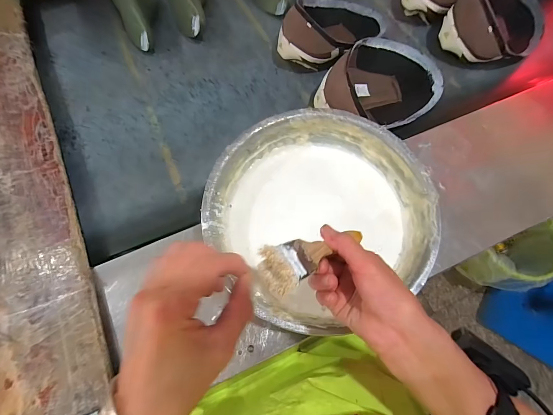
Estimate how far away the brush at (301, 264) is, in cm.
27.4
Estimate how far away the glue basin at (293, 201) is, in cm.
46.0
